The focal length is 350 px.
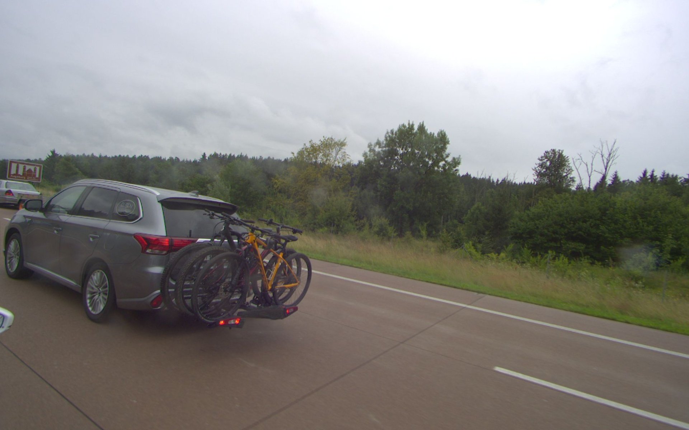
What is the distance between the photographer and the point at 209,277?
3.12 m

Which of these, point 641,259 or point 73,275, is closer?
point 73,275

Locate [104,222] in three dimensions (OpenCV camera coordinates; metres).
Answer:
(-3.00, -0.02, 4.39)

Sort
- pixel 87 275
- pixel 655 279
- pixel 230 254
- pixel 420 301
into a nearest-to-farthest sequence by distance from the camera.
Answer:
pixel 230 254
pixel 87 275
pixel 420 301
pixel 655 279

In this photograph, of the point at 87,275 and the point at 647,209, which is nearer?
the point at 87,275

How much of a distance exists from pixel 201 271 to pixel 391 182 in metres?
36.3

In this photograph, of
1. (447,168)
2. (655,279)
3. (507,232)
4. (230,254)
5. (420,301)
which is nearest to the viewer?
(230,254)

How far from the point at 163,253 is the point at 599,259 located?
36.2m

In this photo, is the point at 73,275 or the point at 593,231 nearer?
the point at 73,275

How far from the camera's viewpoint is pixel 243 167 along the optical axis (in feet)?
156

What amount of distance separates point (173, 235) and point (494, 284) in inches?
528

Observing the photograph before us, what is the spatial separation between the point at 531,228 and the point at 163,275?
34880mm

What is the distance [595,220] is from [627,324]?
25.8 m

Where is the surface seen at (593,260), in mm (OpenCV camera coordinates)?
(21119, 2949, 30289)

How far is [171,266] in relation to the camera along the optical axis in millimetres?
3450

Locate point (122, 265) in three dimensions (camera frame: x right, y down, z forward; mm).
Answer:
(-2461, 435, 3892)

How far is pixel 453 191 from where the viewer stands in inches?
1637

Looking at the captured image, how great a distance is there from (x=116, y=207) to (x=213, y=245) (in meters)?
2.07

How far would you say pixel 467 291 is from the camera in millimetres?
10822

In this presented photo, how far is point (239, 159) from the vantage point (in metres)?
47.7

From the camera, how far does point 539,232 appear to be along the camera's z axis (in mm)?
31782

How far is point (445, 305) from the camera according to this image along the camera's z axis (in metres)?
8.15

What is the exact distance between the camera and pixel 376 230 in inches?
1146
